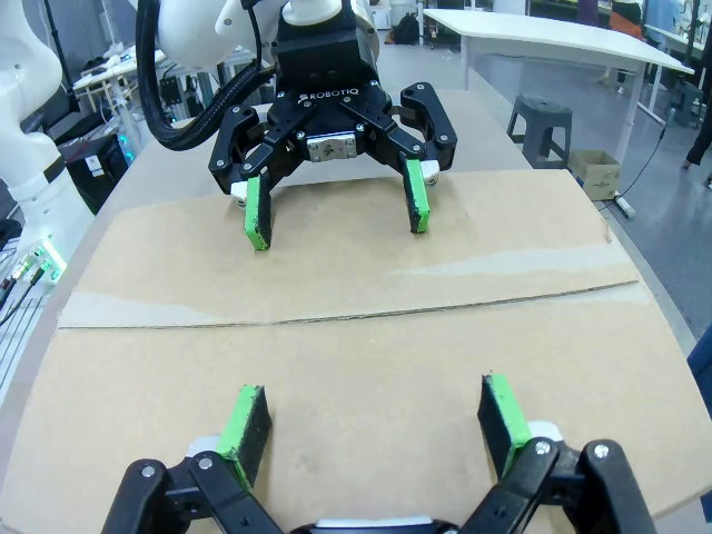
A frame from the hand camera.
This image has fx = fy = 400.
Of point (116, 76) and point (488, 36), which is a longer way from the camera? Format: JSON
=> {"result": "point (116, 76)"}
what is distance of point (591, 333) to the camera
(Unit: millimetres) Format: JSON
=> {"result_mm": 173}
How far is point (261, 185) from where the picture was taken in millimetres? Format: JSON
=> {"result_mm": 228}
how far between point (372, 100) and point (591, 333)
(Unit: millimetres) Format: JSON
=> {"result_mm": 186}
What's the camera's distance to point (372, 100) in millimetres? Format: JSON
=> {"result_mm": 239}
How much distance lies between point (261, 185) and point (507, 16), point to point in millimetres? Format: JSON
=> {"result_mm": 1762}
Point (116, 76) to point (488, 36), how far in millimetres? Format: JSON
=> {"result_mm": 1624}
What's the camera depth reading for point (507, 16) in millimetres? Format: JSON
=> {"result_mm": 1423}
